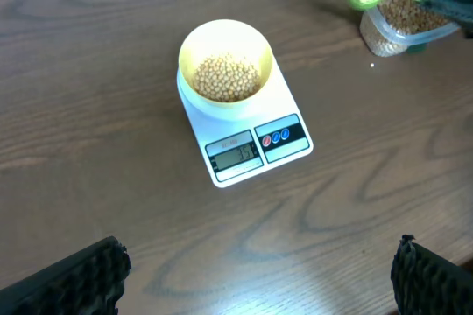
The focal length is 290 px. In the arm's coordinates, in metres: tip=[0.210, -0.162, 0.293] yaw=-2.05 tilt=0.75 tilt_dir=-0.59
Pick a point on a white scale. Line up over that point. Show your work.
White scale: at (248, 144)
Going straight down, the gripper lands at: (237, 246)
Gap right in the image ≈ 0.010 m
Gap up in the image ≈ 0.136 m
Image right, in the arm's axes = (cos(yaw), sin(yaw)) = (cos(-2.05), sin(-2.05)) = (-0.461, -0.887)
Image up, in the arm's axes = (-sin(yaw), cos(yaw)) = (0.887, -0.461)
Move = gap right × image right + gap up × image up = 0.010 × (-0.461, -0.887) + 0.136 × (0.887, -0.461) = (0.116, -0.072) m
New position = tip + move = (0.210, -0.162) + (0.116, -0.072) = (0.326, -0.234) m
Length of the move = √(0.116² + (-0.072)²) = 0.137 m
Lined up to begin with (within 0.02 m)? 0.137 ≥ 0.02, so no
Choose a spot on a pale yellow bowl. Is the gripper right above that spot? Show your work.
Pale yellow bowl: at (224, 36)
Going straight down, the gripper lands at: (237, 246)
Gap right in the image ≈ -0.029 m
Gap up in the image ≈ 0.269 m
Image right, in the arm's axes = (cos(yaw), sin(yaw)) = (cos(-2.05), sin(-2.05)) = (-0.461, -0.887)
Image up, in the arm's axes = (-sin(yaw), cos(yaw)) = (0.887, -0.461)
Move = gap right × image right + gap up × image up = -0.029 × (-0.461, -0.887) + 0.269 × (0.887, -0.461) = (0.252, -0.098) m
New position = tip + move = (0.210, -0.162) + (0.252, -0.098) = (0.462, -0.260) m
Length of the move = √(0.252² + (-0.098)²) = 0.270 m
Lined up (within 0.02 m)? 0.270 ≥ 0.02, so no
